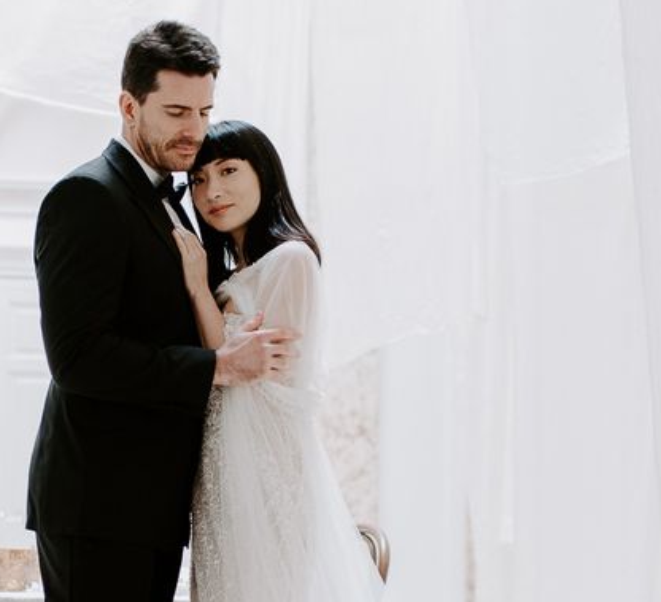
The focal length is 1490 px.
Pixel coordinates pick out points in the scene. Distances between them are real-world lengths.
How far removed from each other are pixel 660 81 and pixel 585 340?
6.28 feet

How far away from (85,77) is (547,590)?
86.2 inches

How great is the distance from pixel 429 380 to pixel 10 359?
6.80 ft

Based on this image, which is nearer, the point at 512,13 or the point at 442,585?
the point at 512,13

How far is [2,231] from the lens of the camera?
7377mm

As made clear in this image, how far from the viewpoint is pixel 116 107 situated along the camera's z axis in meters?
4.15

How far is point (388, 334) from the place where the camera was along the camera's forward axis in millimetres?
3764

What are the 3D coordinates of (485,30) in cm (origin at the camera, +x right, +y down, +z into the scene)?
(36, -63, 354)

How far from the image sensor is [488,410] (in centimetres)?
562

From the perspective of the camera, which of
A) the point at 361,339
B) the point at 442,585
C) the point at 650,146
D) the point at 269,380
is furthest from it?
the point at 442,585

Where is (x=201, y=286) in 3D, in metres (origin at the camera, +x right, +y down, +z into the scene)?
(-0.23, -0.03, 2.67)

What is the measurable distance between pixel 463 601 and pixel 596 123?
3.56m

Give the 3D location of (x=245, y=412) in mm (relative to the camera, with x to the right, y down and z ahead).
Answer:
(-153, 200, 2669)

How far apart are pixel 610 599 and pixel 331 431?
2400 mm

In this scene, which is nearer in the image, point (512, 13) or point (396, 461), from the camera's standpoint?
point (512, 13)

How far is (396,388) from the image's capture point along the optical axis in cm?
694

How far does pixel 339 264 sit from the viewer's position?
377cm

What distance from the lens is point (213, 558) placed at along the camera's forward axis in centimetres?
265

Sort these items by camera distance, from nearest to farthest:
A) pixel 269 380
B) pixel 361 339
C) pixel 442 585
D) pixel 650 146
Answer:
1. pixel 269 380
2. pixel 650 146
3. pixel 361 339
4. pixel 442 585

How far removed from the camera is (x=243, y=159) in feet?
9.08

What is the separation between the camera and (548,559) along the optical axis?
15.9 feet

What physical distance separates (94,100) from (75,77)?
82 mm
